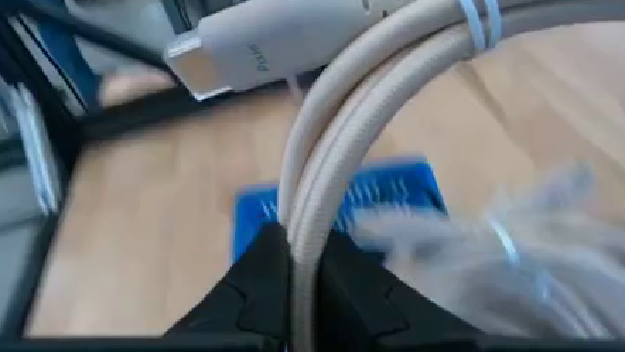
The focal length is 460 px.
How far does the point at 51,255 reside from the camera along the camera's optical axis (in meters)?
0.46

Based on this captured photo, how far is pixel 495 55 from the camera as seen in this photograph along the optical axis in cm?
53.9

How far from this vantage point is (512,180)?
408 mm

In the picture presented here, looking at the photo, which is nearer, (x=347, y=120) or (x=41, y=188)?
(x=347, y=120)

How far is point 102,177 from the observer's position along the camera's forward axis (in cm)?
54.0

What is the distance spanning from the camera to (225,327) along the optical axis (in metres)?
0.06

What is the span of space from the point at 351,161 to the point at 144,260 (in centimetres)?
38.8

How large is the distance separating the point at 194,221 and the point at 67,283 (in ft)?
0.45

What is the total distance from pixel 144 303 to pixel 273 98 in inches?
11.68

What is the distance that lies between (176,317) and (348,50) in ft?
1.12

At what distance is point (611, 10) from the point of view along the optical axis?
0.279ft

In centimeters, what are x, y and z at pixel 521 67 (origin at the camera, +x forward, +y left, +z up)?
(51.4, -21.9, 11.6)

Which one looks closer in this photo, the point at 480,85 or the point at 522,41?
the point at 480,85

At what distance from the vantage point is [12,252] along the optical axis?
0.48m

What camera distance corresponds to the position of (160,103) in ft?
1.95

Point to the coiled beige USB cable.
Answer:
[439, 54]

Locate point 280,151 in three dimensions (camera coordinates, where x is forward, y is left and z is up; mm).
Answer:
(497, 36, 26)

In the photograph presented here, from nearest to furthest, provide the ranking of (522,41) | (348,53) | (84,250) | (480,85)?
1. (348,53)
2. (84,250)
3. (480,85)
4. (522,41)
